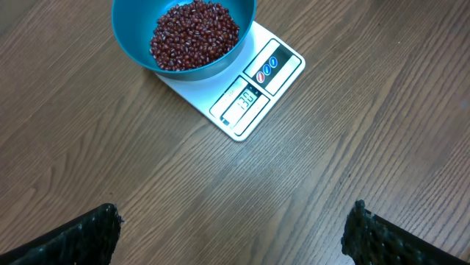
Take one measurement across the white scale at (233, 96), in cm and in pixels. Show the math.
Real size ≈ 15.1 cm
Edges: (199, 110), (266, 29)
Size in pixels = √((266 - 199)² + (110 - 29)²) = 105 px
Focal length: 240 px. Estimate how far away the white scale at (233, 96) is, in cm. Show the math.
Distance = focal length × real size / size in pixels = 240 × 15.1 / 105 = 34.5 cm
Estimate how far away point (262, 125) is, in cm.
33.7
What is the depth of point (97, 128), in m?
0.356
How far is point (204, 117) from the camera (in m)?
0.346
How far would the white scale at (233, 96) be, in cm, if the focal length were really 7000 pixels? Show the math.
Distance = focal length × real size / size in pixels = 7000 × 15.1 / 105 = 1006.7 cm
